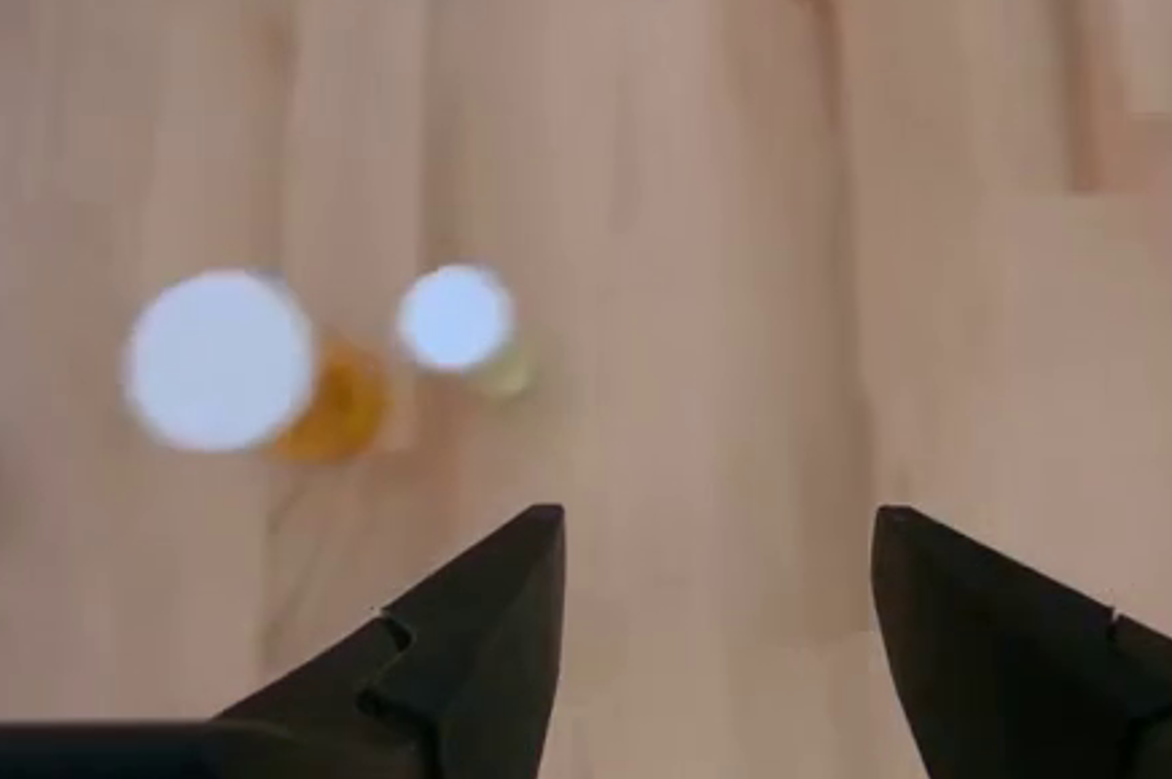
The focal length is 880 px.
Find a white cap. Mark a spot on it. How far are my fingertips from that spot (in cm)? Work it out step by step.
Where the fingertips would meet: at (737, 540), depth ≈ 10.9 cm
White cap: at (219, 361), depth ≈ 21.1 cm
Forward = object depth - fingertip depth = 21.1 - 10.9 = 10.2 cm
Right of the fingertips ≈ -11.5 cm
Down from the fingertips ≈ -2.6 cm
Total distance = √(forward² + right² + down²) = √(10.2² + (-11.5)² + (-2.6)²) = 15.6 cm
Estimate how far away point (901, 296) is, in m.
0.274
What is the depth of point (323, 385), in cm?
23.3
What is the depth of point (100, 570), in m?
0.266
